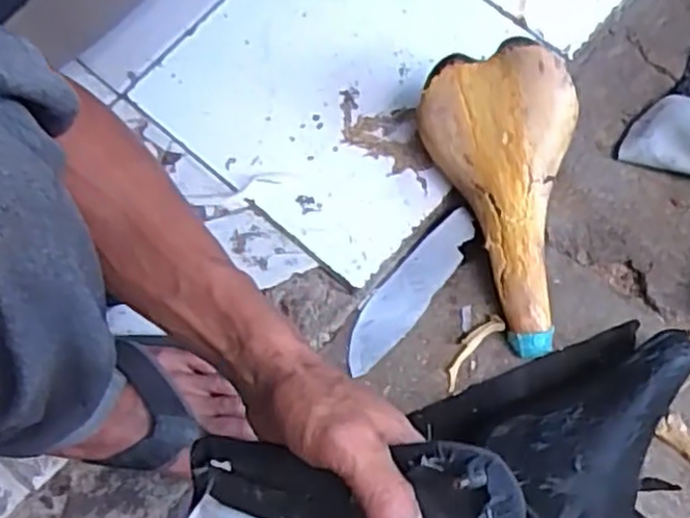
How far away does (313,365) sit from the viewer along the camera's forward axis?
14.81 inches

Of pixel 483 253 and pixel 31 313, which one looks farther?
pixel 483 253

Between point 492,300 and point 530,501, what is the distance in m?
0.187

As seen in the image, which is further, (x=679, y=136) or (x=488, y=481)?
(x=679, y=136)

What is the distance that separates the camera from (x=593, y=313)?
2.103 feet

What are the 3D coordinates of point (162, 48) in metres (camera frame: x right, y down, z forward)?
(-0.165, -0.193, 0.753)

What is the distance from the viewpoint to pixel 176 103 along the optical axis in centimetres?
73.9

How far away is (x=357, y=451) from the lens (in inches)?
13.12

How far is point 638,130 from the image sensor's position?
67.6cm

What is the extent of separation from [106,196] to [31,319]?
0.115 meters

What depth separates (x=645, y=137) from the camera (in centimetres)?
67.0

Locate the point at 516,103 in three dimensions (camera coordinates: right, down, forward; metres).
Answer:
(0.143, -0.127, 0.624)

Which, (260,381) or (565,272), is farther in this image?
(565,272)

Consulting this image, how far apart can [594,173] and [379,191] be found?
0.198 metres

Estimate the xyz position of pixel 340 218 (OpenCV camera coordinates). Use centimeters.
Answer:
(-0.2, -3.4, 68.5)

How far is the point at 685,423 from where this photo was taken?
59.0 cm

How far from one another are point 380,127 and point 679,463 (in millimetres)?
396

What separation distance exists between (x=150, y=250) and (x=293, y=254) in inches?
10.72

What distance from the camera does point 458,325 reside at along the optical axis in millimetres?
650

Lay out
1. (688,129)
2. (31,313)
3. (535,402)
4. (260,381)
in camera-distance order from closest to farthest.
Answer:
(31,313), (260,381), (535,402), (688,129)

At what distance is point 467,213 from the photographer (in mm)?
667

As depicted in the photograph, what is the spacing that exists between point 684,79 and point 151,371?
1.795ft

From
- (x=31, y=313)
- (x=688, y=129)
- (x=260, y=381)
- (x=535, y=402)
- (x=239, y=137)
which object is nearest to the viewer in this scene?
(x=31, y=313)
